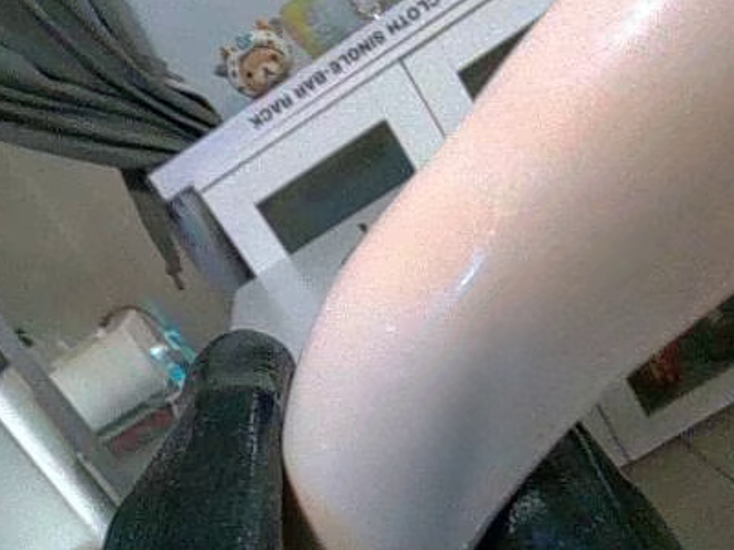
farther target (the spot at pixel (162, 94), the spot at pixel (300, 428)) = spot at pixel (162, 94)
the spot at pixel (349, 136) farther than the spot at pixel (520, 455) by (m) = 1.09
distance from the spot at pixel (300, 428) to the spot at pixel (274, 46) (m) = 1.21
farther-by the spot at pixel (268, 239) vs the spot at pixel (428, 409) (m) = 1.11
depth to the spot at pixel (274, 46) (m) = 1.20
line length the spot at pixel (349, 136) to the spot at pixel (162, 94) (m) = 0.33
